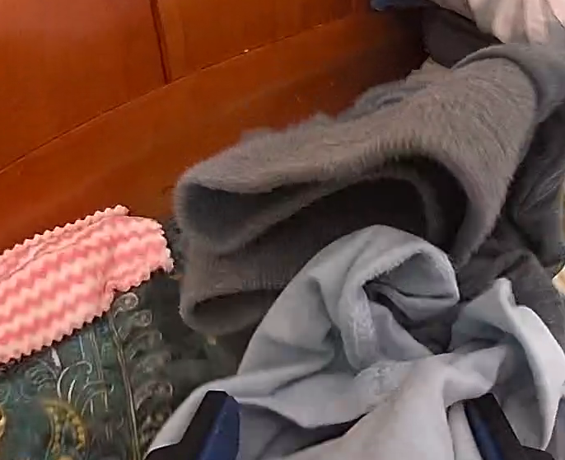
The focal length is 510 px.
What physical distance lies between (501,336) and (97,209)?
350 millimetres

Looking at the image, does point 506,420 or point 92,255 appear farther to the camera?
point 92,255

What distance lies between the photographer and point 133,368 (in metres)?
0.290

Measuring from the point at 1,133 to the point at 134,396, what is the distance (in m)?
0.210

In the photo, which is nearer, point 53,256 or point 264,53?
point 53,256

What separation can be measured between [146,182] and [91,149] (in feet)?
0.182

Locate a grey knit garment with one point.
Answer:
(375, 190)

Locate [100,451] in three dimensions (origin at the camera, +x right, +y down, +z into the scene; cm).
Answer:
(-10.2, 11.7, 24.1)

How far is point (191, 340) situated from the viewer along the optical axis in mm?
305

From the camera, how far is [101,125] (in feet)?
1.213

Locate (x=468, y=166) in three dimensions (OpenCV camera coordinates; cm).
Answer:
(3.3, -1.2, 8.6)

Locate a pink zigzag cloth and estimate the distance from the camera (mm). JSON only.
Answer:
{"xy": [46, 297], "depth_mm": 312}

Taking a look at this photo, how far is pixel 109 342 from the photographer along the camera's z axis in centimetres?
31.1

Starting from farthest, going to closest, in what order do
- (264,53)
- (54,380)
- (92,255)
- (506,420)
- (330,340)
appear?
(264,53)
(92,255)
(54,380)
(330,340)
(506,420)

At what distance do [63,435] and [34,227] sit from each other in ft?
0.551

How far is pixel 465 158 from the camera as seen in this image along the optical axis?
0.284 ft

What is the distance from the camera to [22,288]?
309 millimetres

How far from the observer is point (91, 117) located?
36.3 cm

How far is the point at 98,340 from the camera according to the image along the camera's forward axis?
312 millimetres
